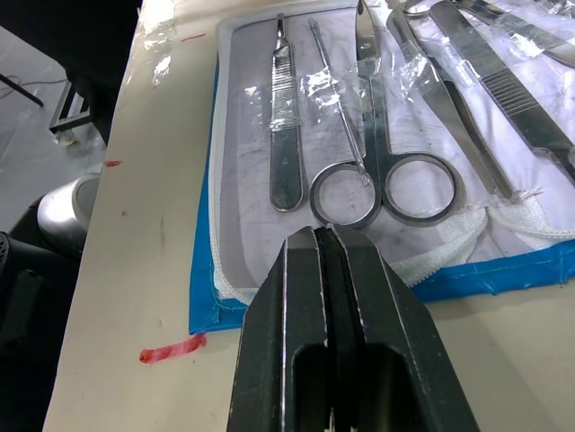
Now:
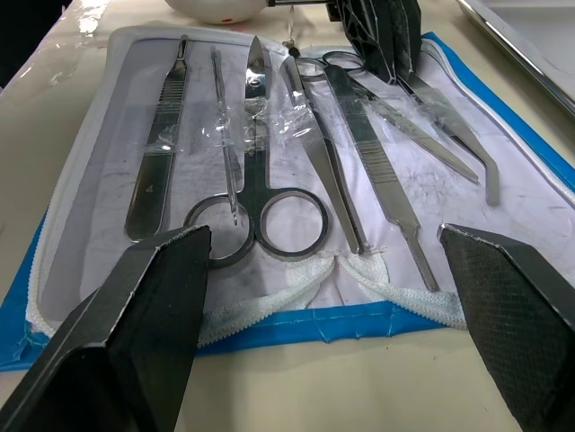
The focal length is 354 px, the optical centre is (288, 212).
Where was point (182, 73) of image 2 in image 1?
[287, 50]
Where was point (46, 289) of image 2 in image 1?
[222, 261]
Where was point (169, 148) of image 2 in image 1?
[292, 122]
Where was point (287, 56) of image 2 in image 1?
[389, 7]
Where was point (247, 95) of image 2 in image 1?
[359, 59]
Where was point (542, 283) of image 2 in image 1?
on the gripper
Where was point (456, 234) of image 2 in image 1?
out of view
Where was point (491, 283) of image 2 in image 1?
on the gripper
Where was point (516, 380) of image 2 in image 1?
on the gripper
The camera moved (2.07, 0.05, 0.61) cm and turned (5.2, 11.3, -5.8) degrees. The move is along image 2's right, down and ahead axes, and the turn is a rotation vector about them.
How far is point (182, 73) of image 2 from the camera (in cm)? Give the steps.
Match in image 1: (287, 50)
Lens distortion: small
With the camera's turn undone = (287, 50) rotated by (-5.2, -11.3, 5.8) degrees = (232, 82)
Disparity in x = 232 − 182 = 50 px
Pixels from centre = 232 − 288 = -56 px
Depth = (focal length × move right − pixels from centre × move ahead) ÷ disparity = (354 × 2.07 − (-56) × 0.61) ÷ 50 = (732.78 − (-34.16)) ÷ 50 = 766.94 ÷ 50 = 15.3 cm
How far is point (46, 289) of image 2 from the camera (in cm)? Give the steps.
Match in image 1: (222, 261)
Lens distortion: small
With the camera's turn undone = (222, 261) rotated by (-5.2, -11.3, 5.8) degrees = (137, 287)
Disparity in x = 137 − 46 = 91 px
Pixels from centre = 137 − 288 = -151 px
Depth = (focal length × move right − pixels from centre × move ahead) ÷ disparity = (354 × 2.07 − (-151) × 0.61) ÷ 91 = (732.78 − (-92.11)) ÷ 91 = 824.89 ÷ 91 = 9.1 cm
